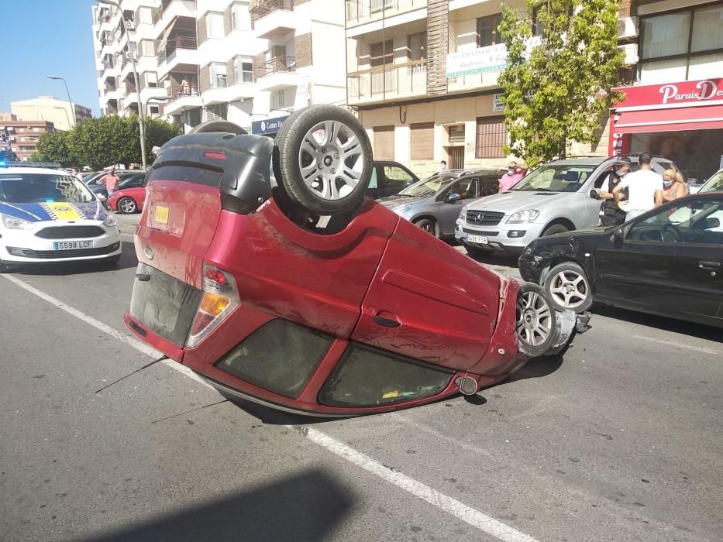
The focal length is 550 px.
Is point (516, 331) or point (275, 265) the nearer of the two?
point (275, 265)

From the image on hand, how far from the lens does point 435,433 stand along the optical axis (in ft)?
11.7

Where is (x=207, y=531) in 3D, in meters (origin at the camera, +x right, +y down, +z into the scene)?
(-0.73, 1.24, 2.62)

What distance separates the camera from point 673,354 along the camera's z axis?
5.20 meters

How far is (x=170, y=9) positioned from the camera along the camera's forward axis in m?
40.1

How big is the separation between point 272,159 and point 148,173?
115cm

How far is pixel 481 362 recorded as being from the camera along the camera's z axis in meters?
3.99

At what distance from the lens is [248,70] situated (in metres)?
33.0

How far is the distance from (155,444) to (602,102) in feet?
43.5

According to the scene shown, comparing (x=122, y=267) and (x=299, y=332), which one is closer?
(x=299, y=332)

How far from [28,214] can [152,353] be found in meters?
5.11

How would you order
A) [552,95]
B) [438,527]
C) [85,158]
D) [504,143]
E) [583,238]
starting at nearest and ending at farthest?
[438,527], [583,238], [552,95], [504,143], [85,158]

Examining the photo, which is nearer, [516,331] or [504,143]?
[516,331]

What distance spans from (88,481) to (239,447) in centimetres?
84

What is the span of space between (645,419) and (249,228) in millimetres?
2984

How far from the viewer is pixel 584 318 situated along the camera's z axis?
5.16 meters

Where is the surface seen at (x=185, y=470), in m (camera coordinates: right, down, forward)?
(-1.01, 1.15, 3.17)

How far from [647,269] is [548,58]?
8.98m

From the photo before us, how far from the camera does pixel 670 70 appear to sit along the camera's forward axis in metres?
15.7

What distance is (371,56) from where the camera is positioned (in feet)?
80.4

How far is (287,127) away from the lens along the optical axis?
2.87 m

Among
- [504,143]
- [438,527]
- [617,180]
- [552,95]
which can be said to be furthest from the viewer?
[504,143]

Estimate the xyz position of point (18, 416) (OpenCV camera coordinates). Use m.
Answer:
(-2.42, 1.03, 3.90)
